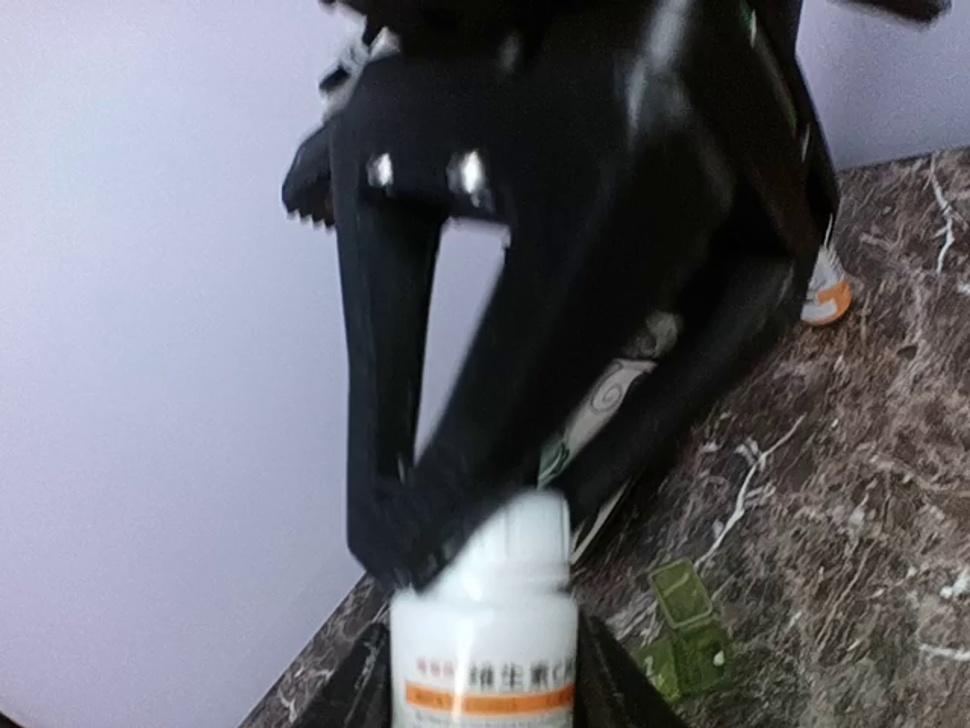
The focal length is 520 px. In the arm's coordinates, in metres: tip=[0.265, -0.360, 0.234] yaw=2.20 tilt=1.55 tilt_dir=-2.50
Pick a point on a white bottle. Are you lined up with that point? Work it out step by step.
White bottle: at (482, 643)
Going straight down, the gripper lands at: (484, 642)
Offset right in the image ≈ 0.013 m
Offset up in the image ≈ -0.016 m
Image right, in the arm's axes = (cos(yaw), sin(yaw)) = (cos(2.20), sin(2.20)) = (-0.589, 0.808)
Image up, in the arm's axes = (-sin(yaw), cos(yaw)) = (-0.808, -0.589)
Move = offset right × image right + offset up × image up = 0.013 × (-0.589, 0.808) + (-0.016) × (-0.808, -0.589) = (0.005, 0.020) m
New position = tip + move = (0.265, -0.360) + (0.005, 0.020) = (0.270, -0.340) m
Length of the move = √(0.005² + 0.020²) = 0.021 m
Lined up (within 0.02 m)? 0.021 ≥ 0.02, so no
